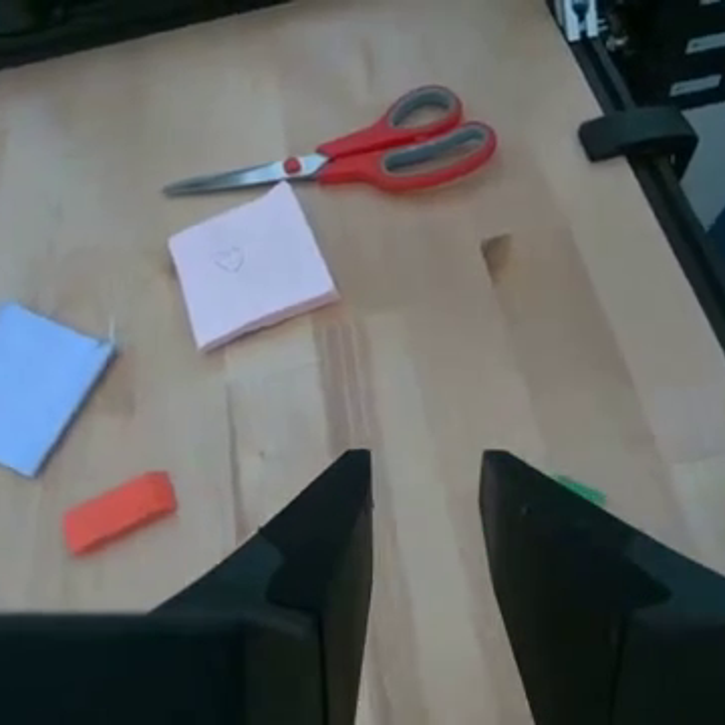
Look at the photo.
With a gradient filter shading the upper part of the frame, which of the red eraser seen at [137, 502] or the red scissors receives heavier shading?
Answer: The red scissors
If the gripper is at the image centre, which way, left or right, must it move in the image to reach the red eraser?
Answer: Left
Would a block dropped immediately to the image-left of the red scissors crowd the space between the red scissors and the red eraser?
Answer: Yes
